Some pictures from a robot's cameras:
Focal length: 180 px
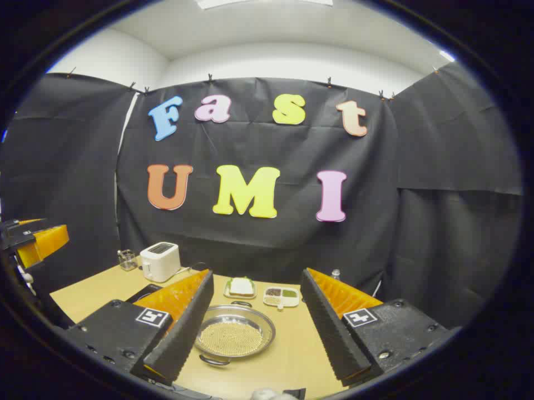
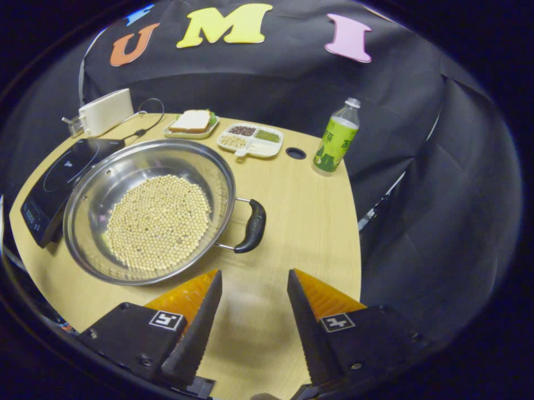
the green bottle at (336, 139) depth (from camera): 32.7 cm.
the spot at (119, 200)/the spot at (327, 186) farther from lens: The spot at (327, 186).
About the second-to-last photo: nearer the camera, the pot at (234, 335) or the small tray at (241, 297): The pot.
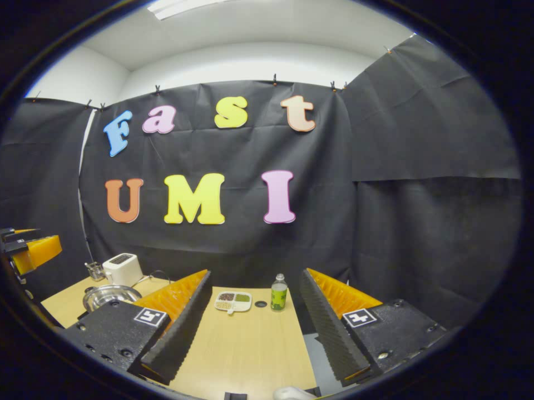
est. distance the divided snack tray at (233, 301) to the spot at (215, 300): 8.8 cm.
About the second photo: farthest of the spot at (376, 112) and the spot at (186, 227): The spot at (376, 112).
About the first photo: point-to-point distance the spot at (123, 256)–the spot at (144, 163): 68.8 cm.
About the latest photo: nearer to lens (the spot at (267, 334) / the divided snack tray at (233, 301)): The spot at (267, 334).
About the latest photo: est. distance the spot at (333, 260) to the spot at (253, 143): 89.0 cm.
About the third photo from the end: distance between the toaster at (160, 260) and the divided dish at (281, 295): 57.4 cm.
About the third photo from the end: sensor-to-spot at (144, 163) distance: 95.9 cm.
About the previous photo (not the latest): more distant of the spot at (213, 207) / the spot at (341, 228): The spot at (341, 228).
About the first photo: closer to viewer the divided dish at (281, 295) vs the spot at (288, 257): The divided dish at (281, 295).
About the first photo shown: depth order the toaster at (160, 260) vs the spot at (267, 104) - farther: The spot at (267, 104).
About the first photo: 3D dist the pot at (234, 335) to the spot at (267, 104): 131.2 cm.
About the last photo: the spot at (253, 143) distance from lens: 95.2 cm.
